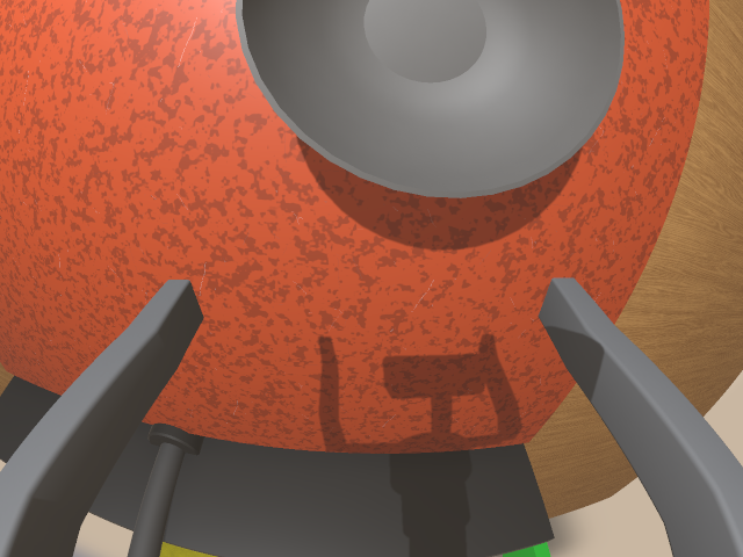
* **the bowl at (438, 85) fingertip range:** 6.3 inches
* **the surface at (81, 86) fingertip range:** 11.0 inches
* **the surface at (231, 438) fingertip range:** 16.5 inches
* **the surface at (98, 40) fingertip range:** 10.9 inches
